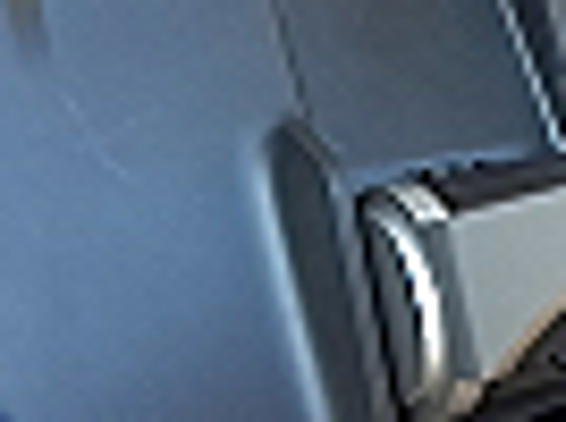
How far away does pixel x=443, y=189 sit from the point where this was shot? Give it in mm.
approx. 347 millimeters
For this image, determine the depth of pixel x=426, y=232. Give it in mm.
approx. 330 millimeters
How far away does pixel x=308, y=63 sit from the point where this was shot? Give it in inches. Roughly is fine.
approx. 20 inches
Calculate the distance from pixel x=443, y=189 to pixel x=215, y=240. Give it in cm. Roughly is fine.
approx. 14 centimeters
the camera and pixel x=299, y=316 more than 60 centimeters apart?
no
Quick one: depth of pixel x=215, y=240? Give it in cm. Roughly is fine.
approx. 43 centimeters
